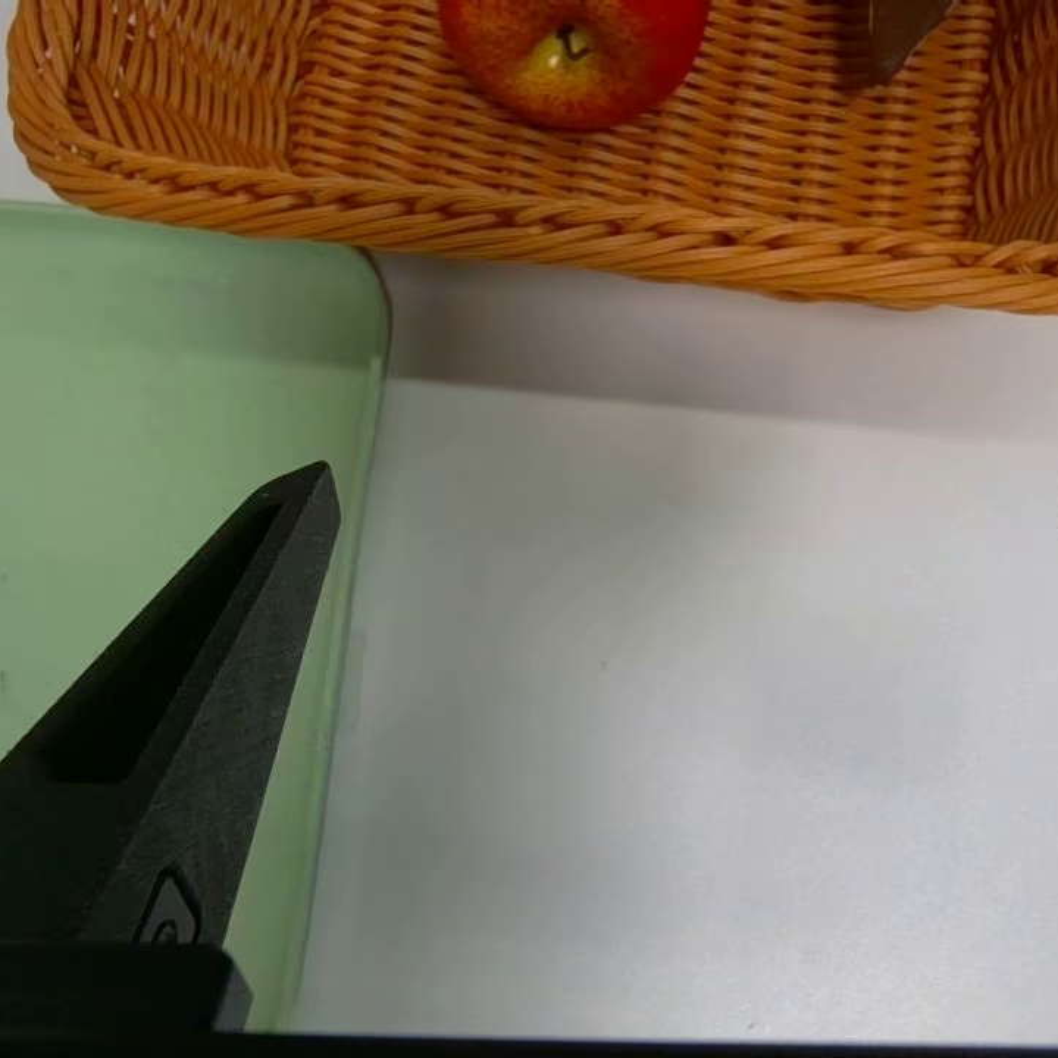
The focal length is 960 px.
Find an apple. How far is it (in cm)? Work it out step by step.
Position in the image: (573, 60)
Endpoints: (462, 64), (691, 64)
Apparent span = 691 - 462 = 229 px
Real span ≈ 6.5 cm
Depth = focal length × real span / apparent span = 960 × 6.5 / 229 = 27.2 cm
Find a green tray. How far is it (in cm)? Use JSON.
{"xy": [84, 369], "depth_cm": 31.4}
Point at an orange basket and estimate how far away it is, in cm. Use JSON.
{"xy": [1004, 181], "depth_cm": 29.2}
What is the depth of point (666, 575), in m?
0.298
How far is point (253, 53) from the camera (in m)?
0.297
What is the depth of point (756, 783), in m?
0.287
